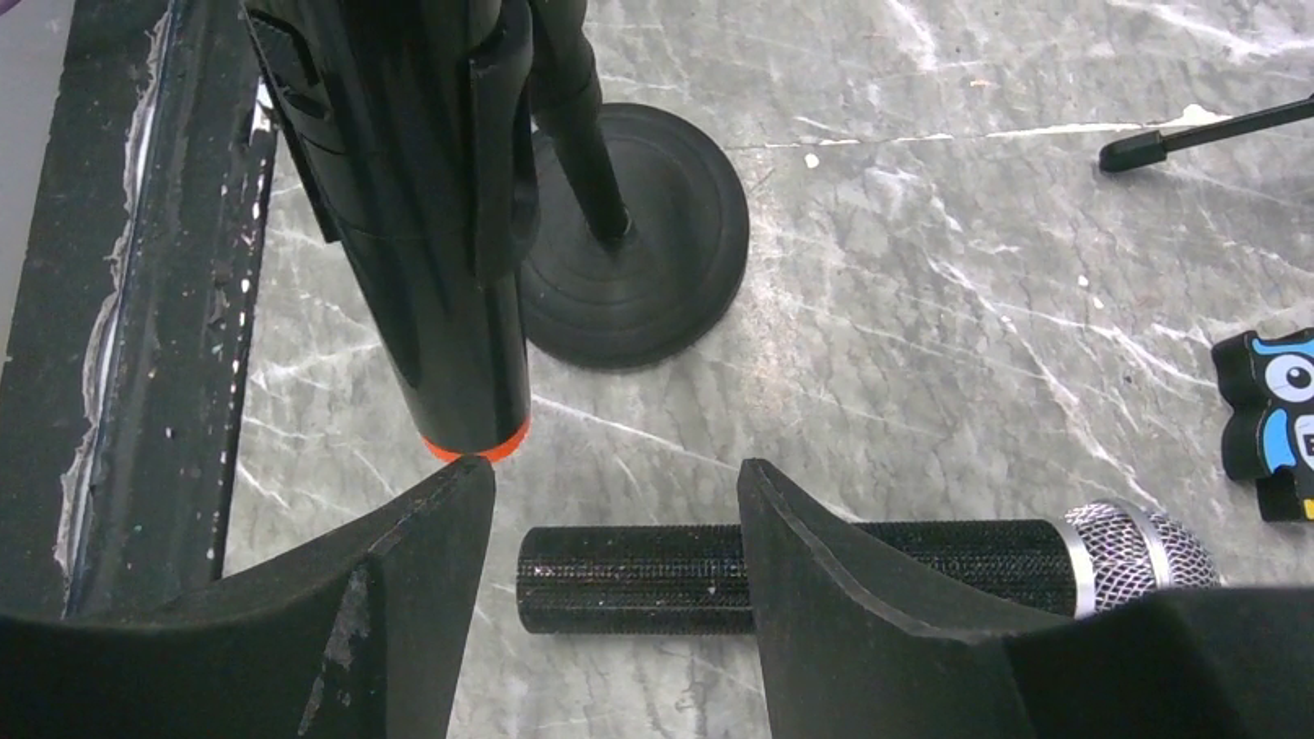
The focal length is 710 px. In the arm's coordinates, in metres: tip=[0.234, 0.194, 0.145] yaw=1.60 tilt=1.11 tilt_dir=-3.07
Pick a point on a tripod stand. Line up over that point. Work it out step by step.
Tripod stand: at (1148, 147)
Going straight down, the gripper lands at: (660, 515)
Gap right in the image: about 0.198 m
Gap up in the image: about 0.141 m
Image right, in the arm's axes = (cos(yaw), sin(yaw)) = (cos(1.60), sin(1.60)) = (-0.029, 1.000)
Image up, in the arm's axes = (-sin(yaw), cos(yaw)) = (-1.000, -0.029)
Move = gap right * image right + gap up * image up = 0.198 * (-0.029, 1.000) + 0.141 * (-1.000, -0.029) = (-0.147, 0.194) m
Goal = tip + move = (0.234, 0.194) + (-0.147, 0.194) = (0.087, 0.388) m
Distance to move = sqrt((-0.147)^2 + 0.194^2) = 0.243 m
Lined up before the move (within 0.02 m)? 0.243 >= 0.02, so no
